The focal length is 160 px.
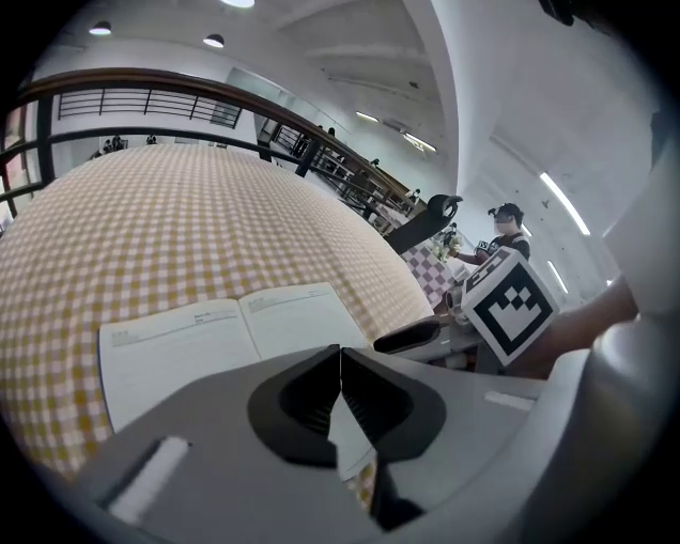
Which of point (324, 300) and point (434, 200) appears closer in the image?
point (324, 300)

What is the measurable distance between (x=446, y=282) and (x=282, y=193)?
5.010ft

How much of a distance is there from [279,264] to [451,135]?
323.1cm

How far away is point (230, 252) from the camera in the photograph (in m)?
0.21

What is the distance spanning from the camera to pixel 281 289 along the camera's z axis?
213 millimetres

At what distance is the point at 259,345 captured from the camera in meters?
0.15

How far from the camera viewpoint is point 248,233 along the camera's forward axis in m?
0.25

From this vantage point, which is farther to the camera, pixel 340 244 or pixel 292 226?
pixel 340 244

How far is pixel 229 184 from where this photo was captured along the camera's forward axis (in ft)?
1.04

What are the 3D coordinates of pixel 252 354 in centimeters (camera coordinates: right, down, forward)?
(-8.5, 8.1, 13.6)

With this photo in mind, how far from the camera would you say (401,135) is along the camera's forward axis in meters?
4.91

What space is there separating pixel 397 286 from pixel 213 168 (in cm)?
60.4

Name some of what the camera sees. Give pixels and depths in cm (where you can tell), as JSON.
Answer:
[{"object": "dark railing", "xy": [159, 89]}, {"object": "notebook", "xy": [211, 340], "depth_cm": 12.1}, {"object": "person", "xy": [509, 227]}]

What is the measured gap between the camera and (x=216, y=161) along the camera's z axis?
1.161 feet

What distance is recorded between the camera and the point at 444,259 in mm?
1432

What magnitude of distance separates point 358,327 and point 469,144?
405.8cm

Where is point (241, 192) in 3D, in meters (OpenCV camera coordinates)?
(-0.232, -0.185, 0.320)

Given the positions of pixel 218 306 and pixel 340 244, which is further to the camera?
pixel 340 244
